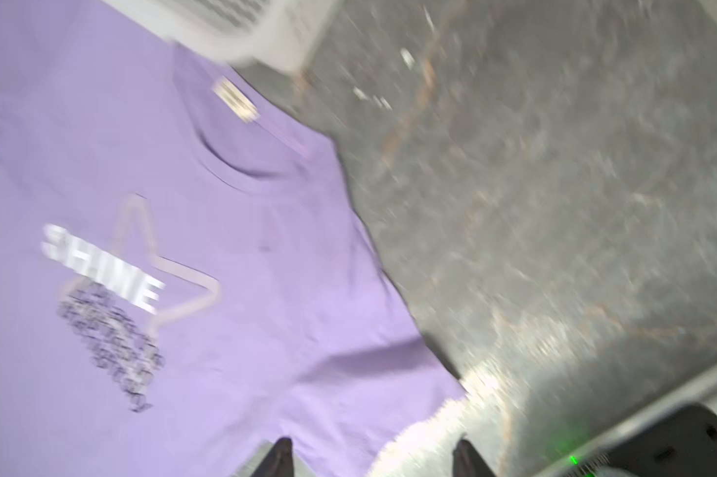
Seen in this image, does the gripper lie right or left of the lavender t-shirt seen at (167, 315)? Right.
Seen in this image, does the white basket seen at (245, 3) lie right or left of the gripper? Left.
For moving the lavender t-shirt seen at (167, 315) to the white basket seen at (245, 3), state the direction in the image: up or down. Up.
